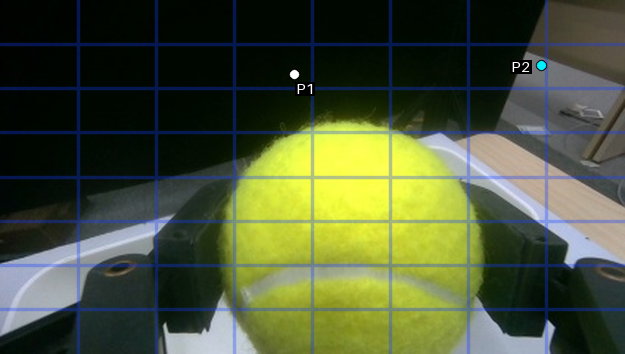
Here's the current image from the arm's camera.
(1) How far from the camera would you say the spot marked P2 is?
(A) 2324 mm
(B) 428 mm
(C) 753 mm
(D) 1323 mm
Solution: (A)
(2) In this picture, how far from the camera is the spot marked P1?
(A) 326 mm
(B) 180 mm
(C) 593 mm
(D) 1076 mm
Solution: (D)
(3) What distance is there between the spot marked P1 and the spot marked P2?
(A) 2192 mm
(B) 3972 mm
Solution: (A)
